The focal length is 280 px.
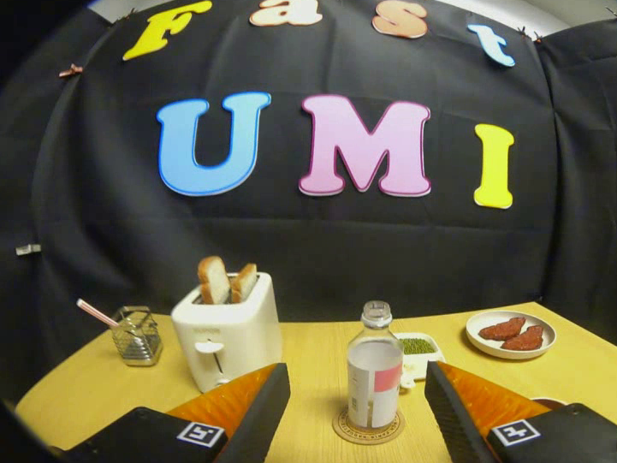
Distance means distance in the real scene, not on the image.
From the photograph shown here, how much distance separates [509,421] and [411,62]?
953 mm

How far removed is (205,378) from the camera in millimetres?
316

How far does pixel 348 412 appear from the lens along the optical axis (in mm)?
267

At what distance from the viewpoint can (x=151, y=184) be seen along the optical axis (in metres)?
0.64

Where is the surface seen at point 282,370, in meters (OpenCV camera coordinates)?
(-0.017, 0.085, 0.134)

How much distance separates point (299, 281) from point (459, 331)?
0.41m

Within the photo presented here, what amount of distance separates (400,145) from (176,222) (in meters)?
0.62

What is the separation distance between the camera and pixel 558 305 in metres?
0.73

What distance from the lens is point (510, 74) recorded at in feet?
2.34

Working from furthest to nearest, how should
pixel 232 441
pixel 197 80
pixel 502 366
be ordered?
pixel 197 80 > pixel 502 366 > pixel 232 441

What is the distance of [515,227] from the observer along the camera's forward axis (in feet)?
2.48

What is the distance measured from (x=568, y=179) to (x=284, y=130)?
1062 millimetres

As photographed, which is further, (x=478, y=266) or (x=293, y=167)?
(x=478, y=266)

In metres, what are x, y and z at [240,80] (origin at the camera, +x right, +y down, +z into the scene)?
(-0.204, -0.468, 0.643)

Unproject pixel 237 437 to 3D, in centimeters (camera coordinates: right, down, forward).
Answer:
(-3.0, 7.9, 6.9)

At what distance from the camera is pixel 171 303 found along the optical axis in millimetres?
660

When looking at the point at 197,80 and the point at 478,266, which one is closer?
the point at 197,80

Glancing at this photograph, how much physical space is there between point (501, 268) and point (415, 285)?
342mm

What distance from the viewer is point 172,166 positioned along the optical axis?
63.9 centimetres

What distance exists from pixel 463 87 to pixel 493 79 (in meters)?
0.19

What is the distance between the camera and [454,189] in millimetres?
719

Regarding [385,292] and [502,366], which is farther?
[385,292]

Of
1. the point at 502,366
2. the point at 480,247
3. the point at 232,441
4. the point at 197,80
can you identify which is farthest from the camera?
the point at 480,247
